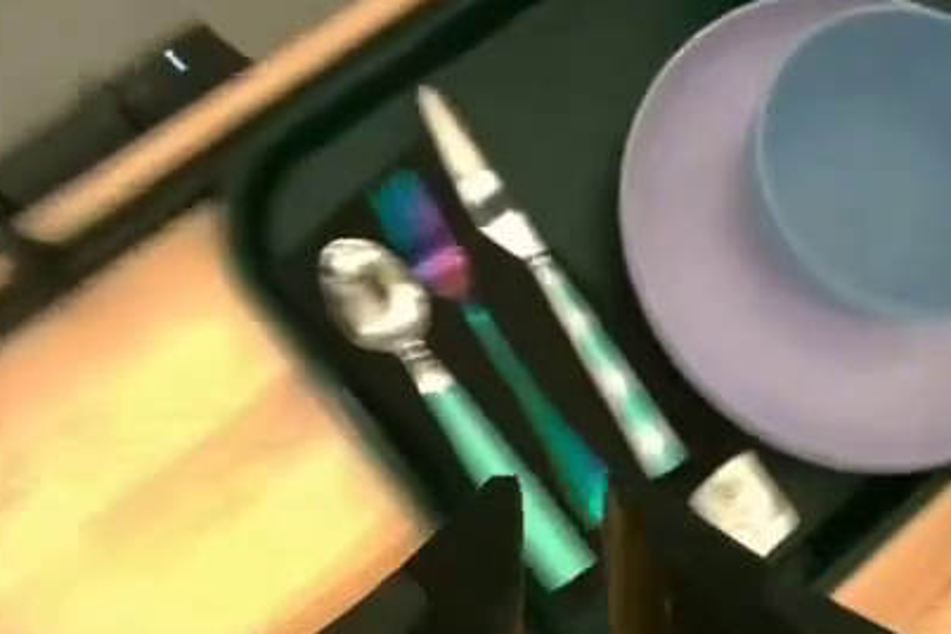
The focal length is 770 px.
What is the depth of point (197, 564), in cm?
37.6
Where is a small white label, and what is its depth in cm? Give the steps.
Position in the image: (741, 502)
Endpoints: (715, 470), (779, 546)
Size in pixels = √((779 - 715)² + (546 - 470)²) = 99 px
Actual size ≈ 5.3 cm
Depth = focal length × actual size / size in pixels = 770 × 5.3 / 99 = 41.2 cm
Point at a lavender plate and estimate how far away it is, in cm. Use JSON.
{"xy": [708, 299], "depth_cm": 40.9}
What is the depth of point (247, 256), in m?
0.38
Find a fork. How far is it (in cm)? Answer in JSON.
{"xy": [431, 233], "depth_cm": 40.3}
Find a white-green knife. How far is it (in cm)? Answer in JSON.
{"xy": [554, 299], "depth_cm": 40.4}
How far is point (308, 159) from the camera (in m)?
0.41
